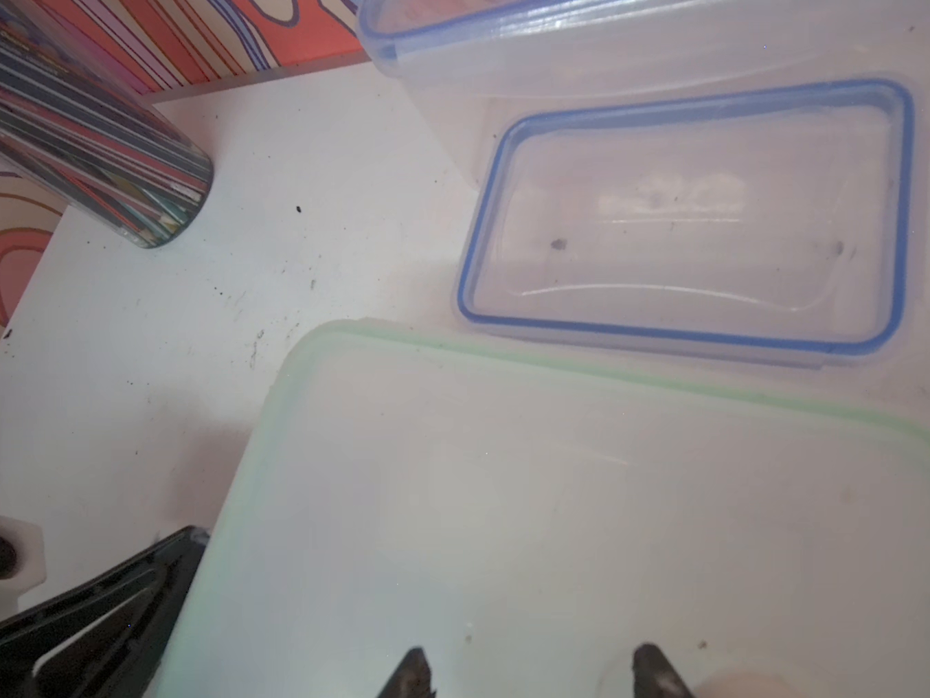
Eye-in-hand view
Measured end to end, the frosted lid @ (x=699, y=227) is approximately 0.187 meters.
